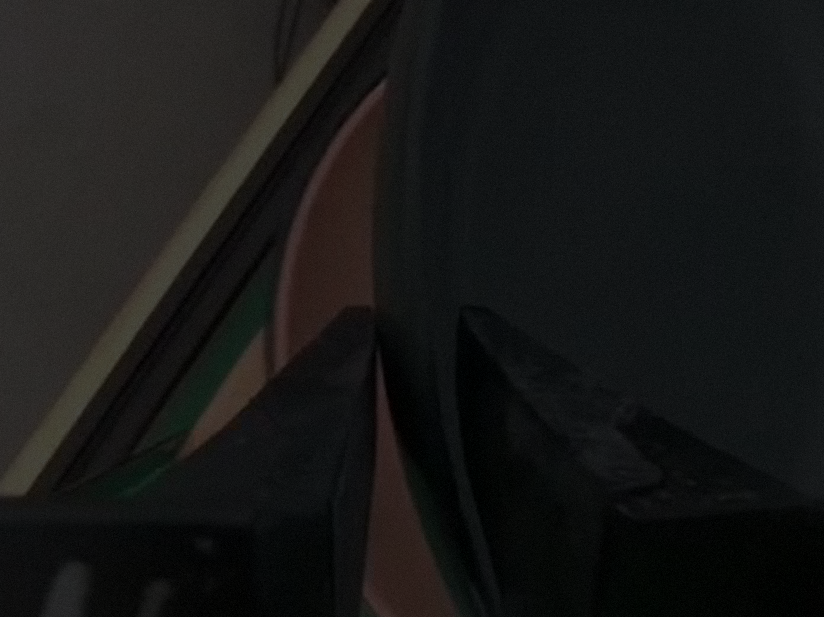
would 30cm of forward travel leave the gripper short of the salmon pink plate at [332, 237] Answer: no
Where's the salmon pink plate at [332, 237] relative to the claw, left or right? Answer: left
